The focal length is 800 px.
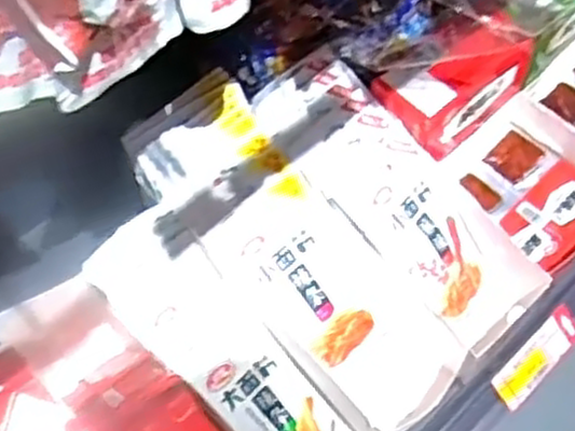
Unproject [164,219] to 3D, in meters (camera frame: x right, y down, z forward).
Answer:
(-0.091, 0.003, 0.614)

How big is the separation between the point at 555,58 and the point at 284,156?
34.8 cm

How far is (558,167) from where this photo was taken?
0.766m

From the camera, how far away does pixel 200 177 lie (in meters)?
0.629

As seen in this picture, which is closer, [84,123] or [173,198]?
[173,198]

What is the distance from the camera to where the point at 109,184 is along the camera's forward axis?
0.752m

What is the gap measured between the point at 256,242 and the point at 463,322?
0.626 feet

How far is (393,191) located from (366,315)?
10.8cm

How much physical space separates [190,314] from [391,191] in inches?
7.47

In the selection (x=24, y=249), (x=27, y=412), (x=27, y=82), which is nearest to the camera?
(x=27, y=82)

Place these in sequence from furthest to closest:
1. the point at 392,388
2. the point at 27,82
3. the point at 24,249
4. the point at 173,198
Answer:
the point at 24,249, the point at 392,388, the point at 173,198, the point at 27,82

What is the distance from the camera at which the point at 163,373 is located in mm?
572

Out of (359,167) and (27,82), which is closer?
(27,82)

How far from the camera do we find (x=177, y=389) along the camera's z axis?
0.575 metres

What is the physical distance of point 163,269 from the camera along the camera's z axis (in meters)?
0.611

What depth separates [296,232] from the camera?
653mm

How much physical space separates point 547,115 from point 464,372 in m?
0.270

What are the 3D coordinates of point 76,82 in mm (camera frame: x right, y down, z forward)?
(-103, -65, 409)

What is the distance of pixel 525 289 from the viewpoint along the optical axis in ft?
2.211

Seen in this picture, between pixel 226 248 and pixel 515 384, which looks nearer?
pixel 226 248

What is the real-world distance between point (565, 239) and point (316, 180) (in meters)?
0.255

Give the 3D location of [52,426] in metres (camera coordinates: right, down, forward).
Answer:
(-0.154, 0.140, 0.544)

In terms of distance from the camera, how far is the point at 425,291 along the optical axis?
0.665 metres
